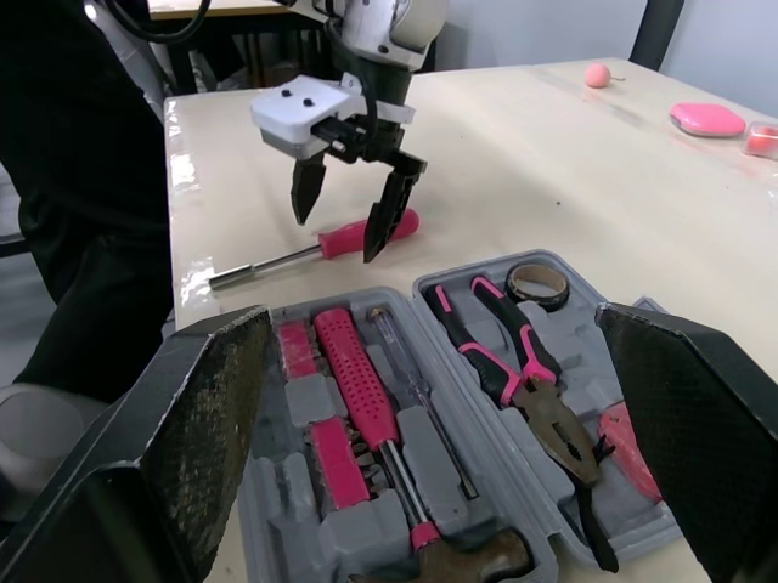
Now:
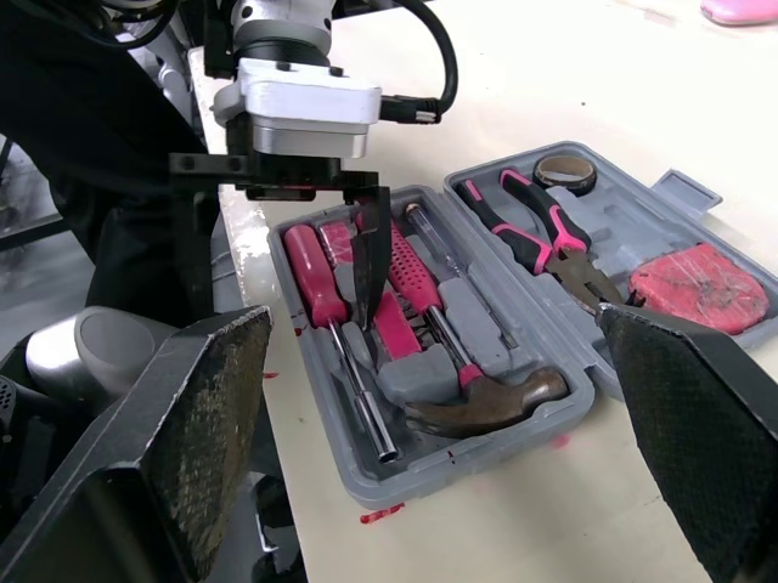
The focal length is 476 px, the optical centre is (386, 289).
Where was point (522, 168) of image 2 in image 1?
[494, 275]
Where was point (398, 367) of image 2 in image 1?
[342, 519]
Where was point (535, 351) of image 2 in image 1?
[496, 506]
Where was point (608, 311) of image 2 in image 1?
on the gripper
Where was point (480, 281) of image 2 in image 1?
[443, 411]
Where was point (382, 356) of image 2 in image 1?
[327, 502]
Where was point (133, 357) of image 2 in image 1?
[54, 448]
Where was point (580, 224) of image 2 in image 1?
[550, 349]
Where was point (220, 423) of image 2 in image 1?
on the gripper
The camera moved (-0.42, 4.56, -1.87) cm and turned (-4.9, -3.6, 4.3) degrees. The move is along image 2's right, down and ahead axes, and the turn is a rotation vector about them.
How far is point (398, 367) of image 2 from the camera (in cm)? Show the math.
In image 1: (342, 519)
Lens distortion: small
Without the rotation = (342, 519) rotated by (4.9, 3.6, -4.3) degrees = (388, 472)
Shift in y = 472 - 367 = 105 px
Pixels from centre = 472 - 289 = 183 px
Depth = (focal length * move down - pixels from centre * move ahead) / shift = (476 * 4.56 - 183 * (-1.87)) / 105 = (2170.56 - (-342.21)) / 105 = 2512.77 / 105 = 23.9 cm
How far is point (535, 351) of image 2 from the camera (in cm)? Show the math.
In image 1: (496, 506)
Lens distortion: small
Without the rotation = (496, 506) rotated by (4.9, 3.6, -4.3) degrees = (538, 452)
Shift in y = 452 - 351 = 101 px
Pixels from centre = 452 - 289 = 163 px
Depth = (focal length * move down - pixels from centre * move ahead) / shift = (476 * 4.56 - 163 * (-1.87)) / 101 = (2170.56 - (-304.81)) / 101 = 2475.37 / 101 = 24.5 cm
